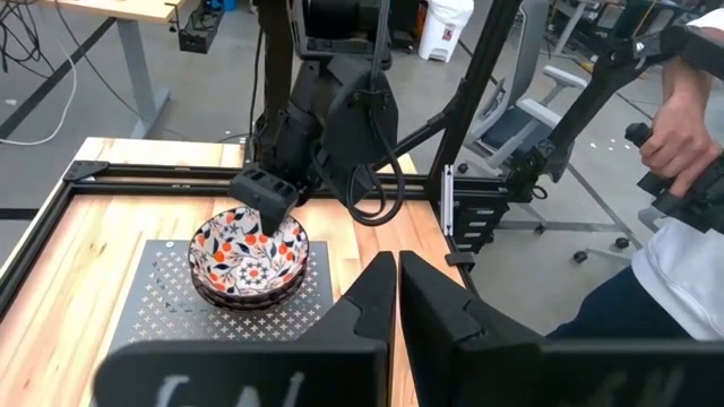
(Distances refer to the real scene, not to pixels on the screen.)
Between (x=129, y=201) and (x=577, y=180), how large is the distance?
9.768 feet

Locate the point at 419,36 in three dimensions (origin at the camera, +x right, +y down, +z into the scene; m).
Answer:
(0.658, -2.077, 4.438)

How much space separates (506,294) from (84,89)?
297.5 cm

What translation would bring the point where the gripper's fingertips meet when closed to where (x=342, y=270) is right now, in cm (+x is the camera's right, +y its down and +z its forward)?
(-5.3, 9.9, 57.0)

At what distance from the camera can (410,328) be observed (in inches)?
3.53

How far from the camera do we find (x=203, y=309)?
411mm

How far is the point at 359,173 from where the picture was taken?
36.6cm

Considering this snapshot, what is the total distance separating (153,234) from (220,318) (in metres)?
0.339

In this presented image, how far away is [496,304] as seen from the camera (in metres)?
1.790

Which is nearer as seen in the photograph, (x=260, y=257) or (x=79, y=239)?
(x=260, y=257)

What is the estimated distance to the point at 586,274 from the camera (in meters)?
2.060

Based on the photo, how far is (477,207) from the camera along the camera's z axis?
0.916 meters

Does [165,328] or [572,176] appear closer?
[165,328]

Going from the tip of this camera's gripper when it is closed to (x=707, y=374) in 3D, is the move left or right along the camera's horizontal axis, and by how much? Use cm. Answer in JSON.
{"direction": "right", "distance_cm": 2.2}

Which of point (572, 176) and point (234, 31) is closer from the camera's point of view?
point (572, 176)

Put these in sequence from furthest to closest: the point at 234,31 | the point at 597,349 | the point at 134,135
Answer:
1. the point at 234,31
2. the point at 134,135
3. the point at 597,349

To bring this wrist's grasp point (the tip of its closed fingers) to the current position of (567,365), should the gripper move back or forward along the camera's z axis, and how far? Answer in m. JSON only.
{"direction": "back", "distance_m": 0.075}

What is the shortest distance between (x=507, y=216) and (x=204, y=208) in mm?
1994

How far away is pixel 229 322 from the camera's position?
406 millimetres

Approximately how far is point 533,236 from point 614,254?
0.491 m

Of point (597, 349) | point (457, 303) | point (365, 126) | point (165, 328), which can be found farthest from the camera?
point (165, 328)

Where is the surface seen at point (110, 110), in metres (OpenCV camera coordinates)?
(-1.656, -0.631, 2.355)

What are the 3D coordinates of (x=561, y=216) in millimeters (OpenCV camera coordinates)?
(1308, 62, 2423)

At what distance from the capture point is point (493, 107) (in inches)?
78.46

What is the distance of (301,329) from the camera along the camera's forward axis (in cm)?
41.7

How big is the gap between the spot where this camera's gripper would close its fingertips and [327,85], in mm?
224

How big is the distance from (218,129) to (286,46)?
6.560 ft
